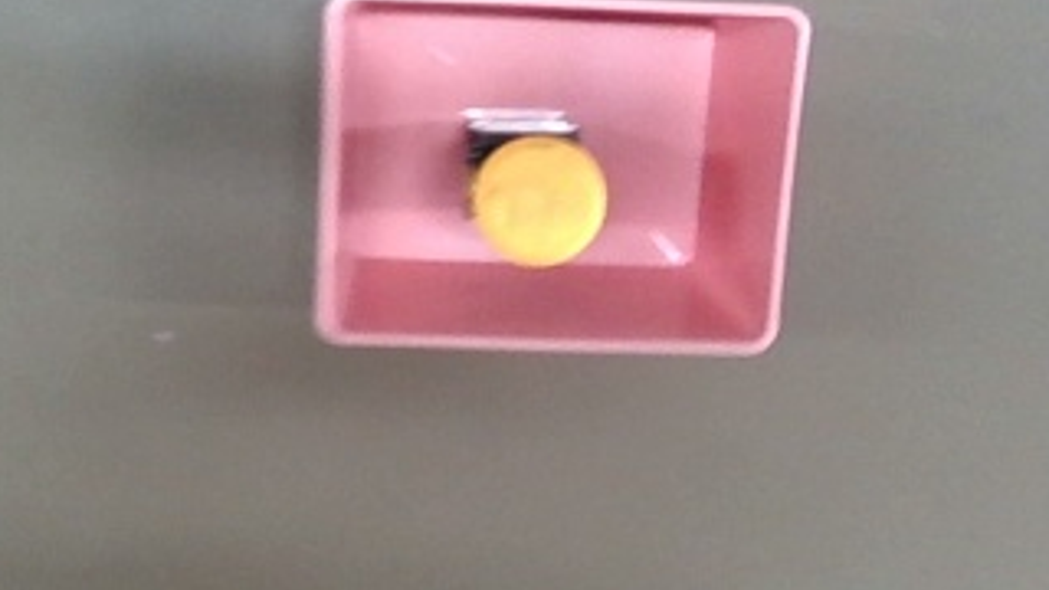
* **the pink-red box at (401, 191)-the button at (532, 198) closer to camera:** The button
* **width of the button at (532, 198):** 4 cm
* **Euclidean distance the button at (532, 198) to the pink-red box at (401, 191):** 9 cm
